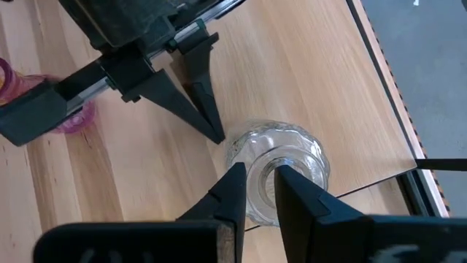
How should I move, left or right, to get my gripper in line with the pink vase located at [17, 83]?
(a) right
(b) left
b
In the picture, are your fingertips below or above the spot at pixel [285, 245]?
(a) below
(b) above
b
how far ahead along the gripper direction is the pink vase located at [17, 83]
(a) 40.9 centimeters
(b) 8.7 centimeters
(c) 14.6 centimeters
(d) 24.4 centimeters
b
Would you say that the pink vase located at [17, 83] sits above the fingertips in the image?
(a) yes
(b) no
a
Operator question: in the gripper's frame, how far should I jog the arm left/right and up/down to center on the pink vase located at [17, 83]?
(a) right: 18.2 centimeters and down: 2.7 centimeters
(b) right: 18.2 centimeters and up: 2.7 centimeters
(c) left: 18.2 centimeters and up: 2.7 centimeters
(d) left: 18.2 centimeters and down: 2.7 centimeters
c
